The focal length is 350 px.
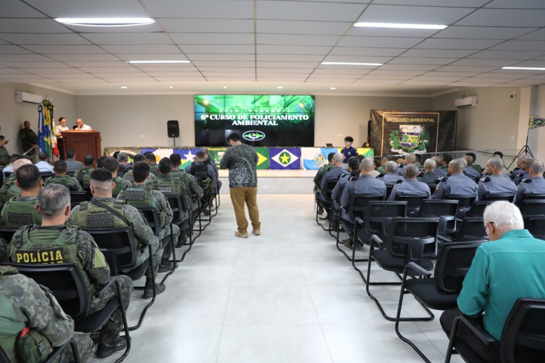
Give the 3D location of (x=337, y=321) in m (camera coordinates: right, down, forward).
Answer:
(0.54, 1.17, 2.93)

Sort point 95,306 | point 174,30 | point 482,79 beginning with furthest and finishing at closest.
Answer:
1. point 482,79
2. point 174,30
3. point 95,306

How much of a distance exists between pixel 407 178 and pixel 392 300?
157 cm

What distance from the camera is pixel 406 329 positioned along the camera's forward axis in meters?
2.81

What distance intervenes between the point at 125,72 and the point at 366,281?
20.9 feet

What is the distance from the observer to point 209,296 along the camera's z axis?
3.38 m

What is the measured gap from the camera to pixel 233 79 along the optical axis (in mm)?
8383

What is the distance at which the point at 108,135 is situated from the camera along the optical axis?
15.0 meters

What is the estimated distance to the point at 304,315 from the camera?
303 cm

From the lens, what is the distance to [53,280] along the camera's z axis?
1.84 metres

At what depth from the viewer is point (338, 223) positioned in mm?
4711

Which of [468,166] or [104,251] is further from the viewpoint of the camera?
[468,166]

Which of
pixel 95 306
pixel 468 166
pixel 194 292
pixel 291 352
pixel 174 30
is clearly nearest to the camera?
pixel 95 306

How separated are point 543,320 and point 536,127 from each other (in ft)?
31.4

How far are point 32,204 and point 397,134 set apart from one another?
11.2 meters

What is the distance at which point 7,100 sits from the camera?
1036 centimetres

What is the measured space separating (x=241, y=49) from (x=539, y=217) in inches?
161

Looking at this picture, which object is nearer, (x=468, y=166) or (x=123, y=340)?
(x=123, y=340)

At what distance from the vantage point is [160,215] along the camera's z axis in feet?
11.5

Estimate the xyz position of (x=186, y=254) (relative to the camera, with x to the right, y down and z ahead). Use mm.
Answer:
(-1125, 951, 4617)

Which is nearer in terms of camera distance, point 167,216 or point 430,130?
point 167,216

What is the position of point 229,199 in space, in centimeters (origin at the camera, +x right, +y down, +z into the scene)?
(-101, 43, 832)

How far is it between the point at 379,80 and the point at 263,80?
2773mm
